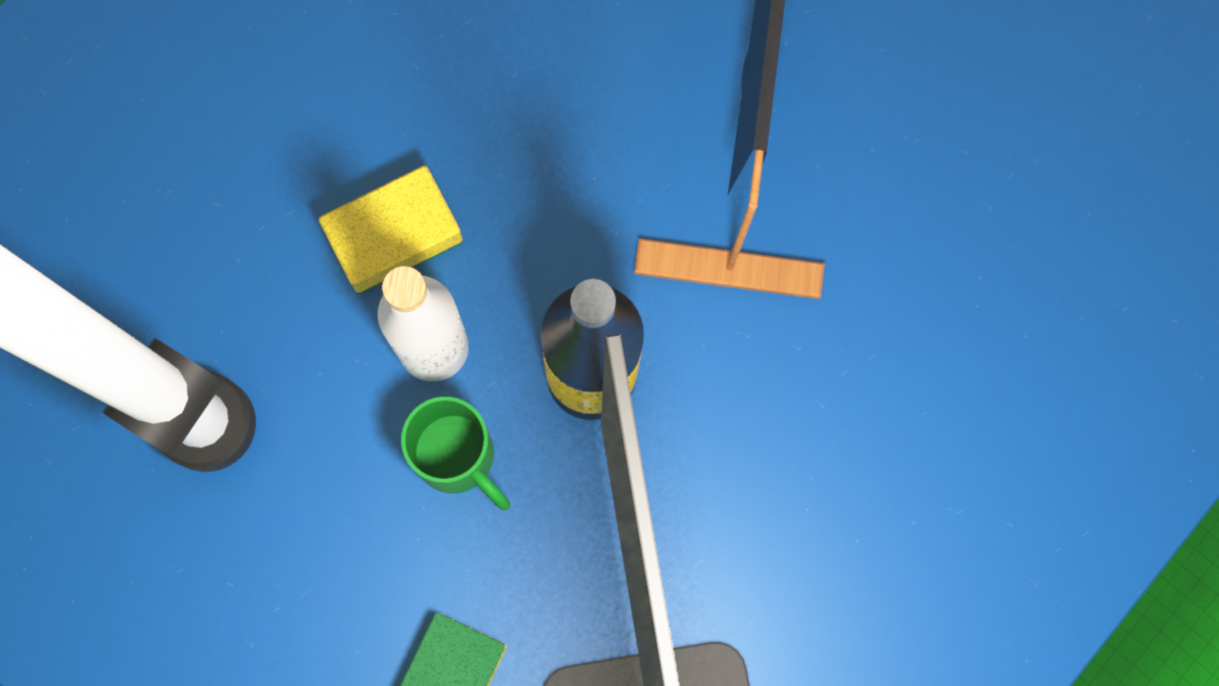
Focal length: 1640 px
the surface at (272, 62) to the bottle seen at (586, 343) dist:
0.47 m.
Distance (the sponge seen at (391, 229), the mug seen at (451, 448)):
0.19 m.
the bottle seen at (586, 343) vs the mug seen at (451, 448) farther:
The mug.
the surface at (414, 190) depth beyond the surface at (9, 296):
0.53 m.
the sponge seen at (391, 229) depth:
1.37 m.
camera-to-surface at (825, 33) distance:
1.45 m.
